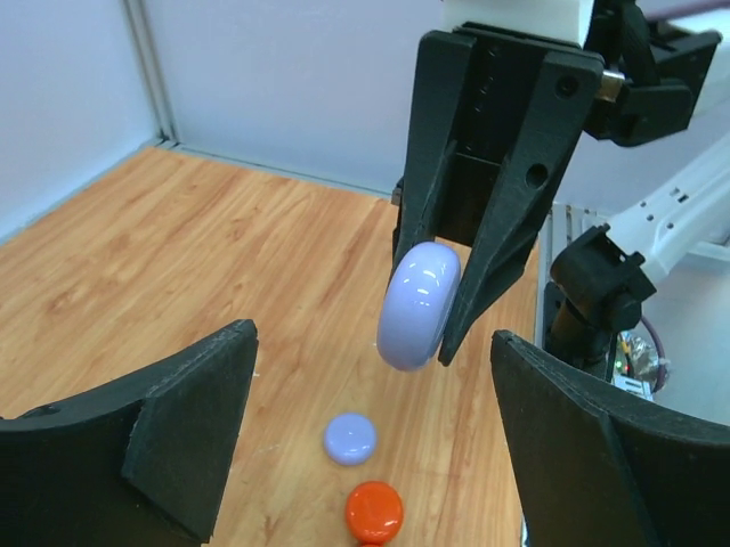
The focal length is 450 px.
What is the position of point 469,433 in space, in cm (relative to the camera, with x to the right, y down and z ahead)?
(9.6, 15.5, 44.0)

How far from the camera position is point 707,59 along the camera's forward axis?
256 millimetres

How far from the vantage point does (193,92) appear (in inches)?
32.42

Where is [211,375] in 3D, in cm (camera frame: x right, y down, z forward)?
(-4.0, 2.5, 11.1)

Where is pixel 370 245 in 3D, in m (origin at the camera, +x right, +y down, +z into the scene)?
(-0.003, -0.046, 0.644)

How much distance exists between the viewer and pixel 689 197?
0.393m

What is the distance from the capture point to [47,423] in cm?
6.4

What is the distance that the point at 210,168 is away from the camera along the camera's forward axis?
772 mm

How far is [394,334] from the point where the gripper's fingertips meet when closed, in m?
0.008

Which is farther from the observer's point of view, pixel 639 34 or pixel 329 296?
pixel 329 296

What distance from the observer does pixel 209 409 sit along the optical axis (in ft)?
0.361

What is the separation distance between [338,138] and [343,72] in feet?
0.383

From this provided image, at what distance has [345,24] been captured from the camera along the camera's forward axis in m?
0.669

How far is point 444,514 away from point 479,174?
310 mm

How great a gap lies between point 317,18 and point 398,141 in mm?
227

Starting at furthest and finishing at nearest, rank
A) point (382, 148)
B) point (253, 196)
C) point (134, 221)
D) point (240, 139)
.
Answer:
point (240, 139) > point (382, 148) > point (253, 196) > point (134, 221)

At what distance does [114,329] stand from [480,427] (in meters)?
0.419

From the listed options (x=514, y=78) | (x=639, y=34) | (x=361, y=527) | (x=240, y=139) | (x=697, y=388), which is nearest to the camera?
(x=514, y=78)

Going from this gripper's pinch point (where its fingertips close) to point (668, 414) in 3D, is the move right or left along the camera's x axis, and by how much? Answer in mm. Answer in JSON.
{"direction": "right", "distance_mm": 54}

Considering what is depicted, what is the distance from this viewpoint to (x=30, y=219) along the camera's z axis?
2.117ft

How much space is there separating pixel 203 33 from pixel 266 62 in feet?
0.383

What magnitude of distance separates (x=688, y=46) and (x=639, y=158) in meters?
0.485

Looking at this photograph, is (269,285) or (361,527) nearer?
(361,527)

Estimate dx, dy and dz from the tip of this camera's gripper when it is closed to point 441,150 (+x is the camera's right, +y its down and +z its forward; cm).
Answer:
(2.9, -7.0, 3.1)

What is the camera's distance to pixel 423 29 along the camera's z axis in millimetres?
641

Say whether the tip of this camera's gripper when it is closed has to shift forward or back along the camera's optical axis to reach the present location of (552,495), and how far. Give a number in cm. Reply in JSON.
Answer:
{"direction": "back", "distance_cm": 5.7}

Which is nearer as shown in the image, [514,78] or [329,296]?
[514,78]
